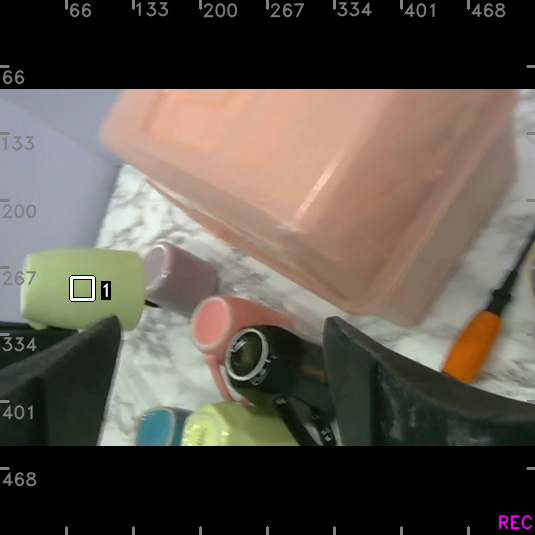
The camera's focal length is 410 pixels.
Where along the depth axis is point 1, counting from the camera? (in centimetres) Roughly 36.5 centimeters
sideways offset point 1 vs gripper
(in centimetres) Left 13.1 centimeters
